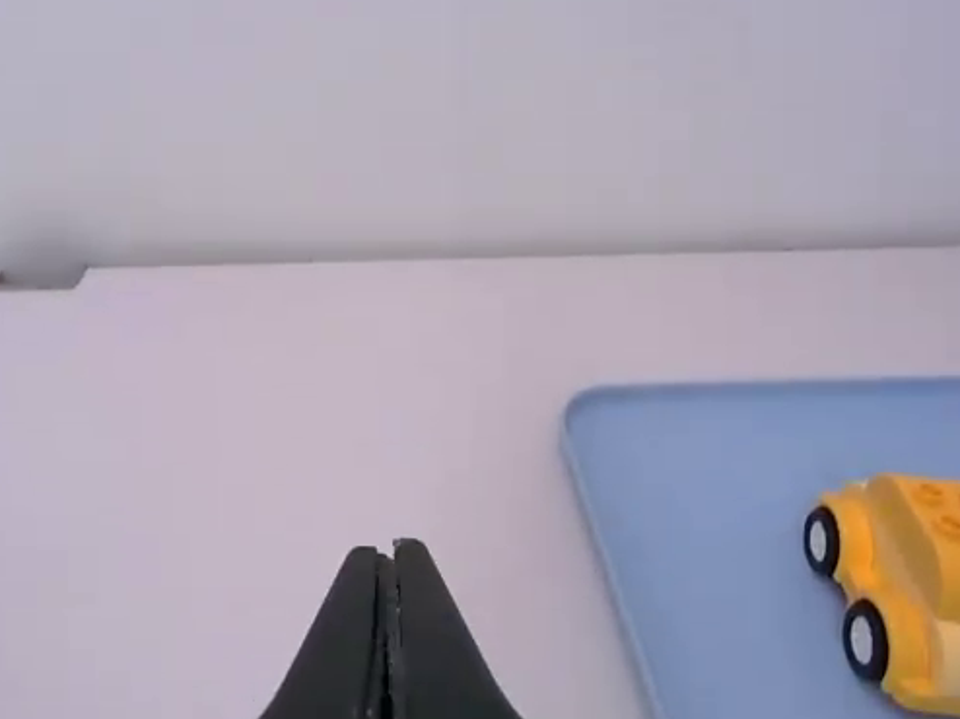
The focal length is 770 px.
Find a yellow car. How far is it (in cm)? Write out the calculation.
Pixel: (908, 545)
Endpoints: (901, 475), (901, 704)
Size in pixels = 704 - 475 = 229 px
Actual size ≈ 8.3 cm
Depth = focal length · actual size / size in pixels = 770 · 8.3 / 229 = 27.9 cm
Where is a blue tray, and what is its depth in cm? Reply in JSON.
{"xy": [700, 480], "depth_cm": 37.7}
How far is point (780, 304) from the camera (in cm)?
52.1
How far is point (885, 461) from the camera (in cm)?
38.7
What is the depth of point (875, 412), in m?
0.419
